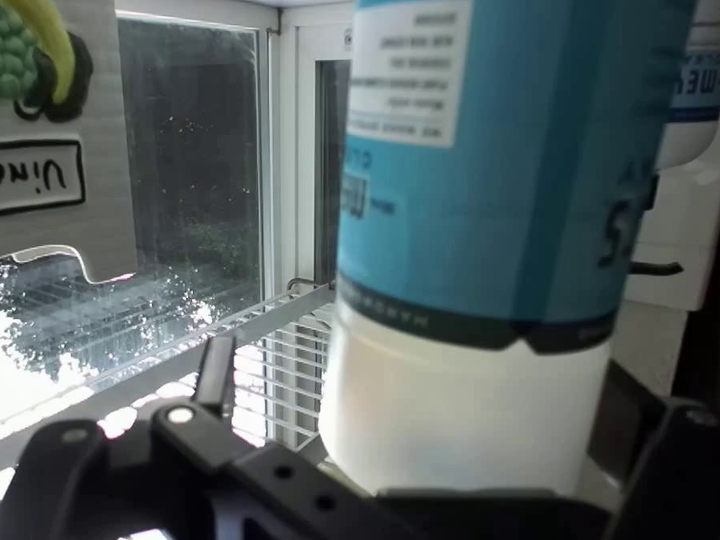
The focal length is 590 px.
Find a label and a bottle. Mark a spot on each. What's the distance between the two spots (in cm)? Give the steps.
Label: pixel (19, 175), depth ≈ 25.0 cm
Bottle: pixel (512, 91), depth ≈ 9.1 cm
Offset in the image plane ≈ 14.7 cm
Depth offset = 25.0 - 9.1 = 15.9 cm
Distance = sqrt(offset in the image plane^2 + depth offset^2) = sqrt(14.7^2 + 15.9^2) = 21.7 cm
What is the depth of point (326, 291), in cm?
70.3
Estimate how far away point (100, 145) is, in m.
0.28
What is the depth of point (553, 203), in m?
0.10
